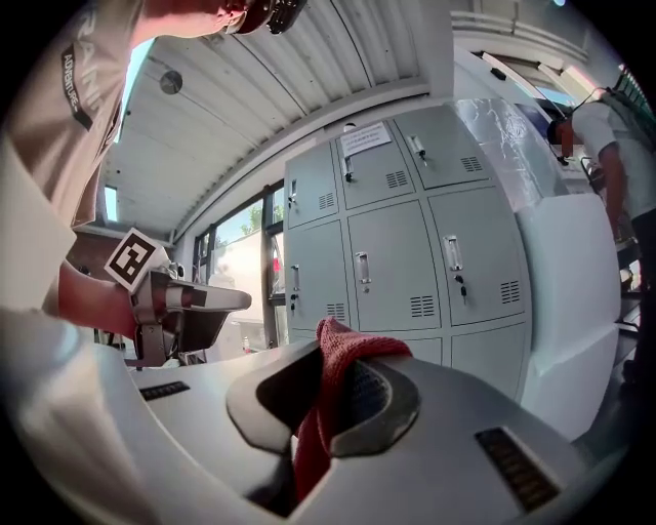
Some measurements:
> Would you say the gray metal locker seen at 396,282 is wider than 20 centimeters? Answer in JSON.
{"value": true}
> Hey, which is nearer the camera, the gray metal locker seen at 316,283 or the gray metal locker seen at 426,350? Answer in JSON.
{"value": "gray metal locker seen at 426,350"}
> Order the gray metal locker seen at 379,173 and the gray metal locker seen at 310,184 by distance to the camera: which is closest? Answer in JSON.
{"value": "gray metal locker seen at 379,173"}
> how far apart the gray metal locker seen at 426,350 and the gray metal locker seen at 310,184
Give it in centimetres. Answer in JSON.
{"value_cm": 81.3}
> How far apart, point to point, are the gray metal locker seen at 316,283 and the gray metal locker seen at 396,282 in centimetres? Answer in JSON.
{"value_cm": 29.7}
